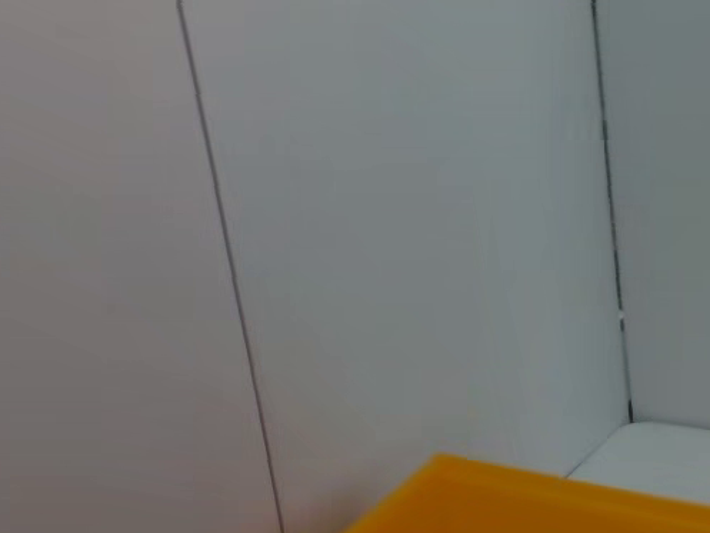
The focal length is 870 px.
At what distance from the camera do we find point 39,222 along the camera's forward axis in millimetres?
346

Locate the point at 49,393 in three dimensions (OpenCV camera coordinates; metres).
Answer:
(-0.122, 0.051, 0.353)

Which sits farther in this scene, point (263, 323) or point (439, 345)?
point (439, 345)

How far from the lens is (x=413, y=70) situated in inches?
20.27

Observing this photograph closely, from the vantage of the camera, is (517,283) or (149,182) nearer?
(149,182)

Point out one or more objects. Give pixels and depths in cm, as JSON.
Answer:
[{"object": "yellow bin", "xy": [546, 519], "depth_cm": 43.4}]

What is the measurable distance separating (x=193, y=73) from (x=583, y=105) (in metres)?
0.38

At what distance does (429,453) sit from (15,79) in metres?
0.33

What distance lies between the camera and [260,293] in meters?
0.43

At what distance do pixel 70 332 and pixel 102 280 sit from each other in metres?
0.03

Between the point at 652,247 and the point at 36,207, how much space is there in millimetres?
515

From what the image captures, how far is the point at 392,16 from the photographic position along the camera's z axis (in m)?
0.50

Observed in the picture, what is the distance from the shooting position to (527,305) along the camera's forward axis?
0.62 m

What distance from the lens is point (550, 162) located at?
2.098 feet

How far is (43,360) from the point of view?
35.1cm

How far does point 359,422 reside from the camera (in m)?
0.49

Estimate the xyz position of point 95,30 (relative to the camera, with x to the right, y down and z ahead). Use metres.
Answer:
(-0.106, -0.097, 0.359)

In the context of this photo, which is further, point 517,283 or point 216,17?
point 517,283
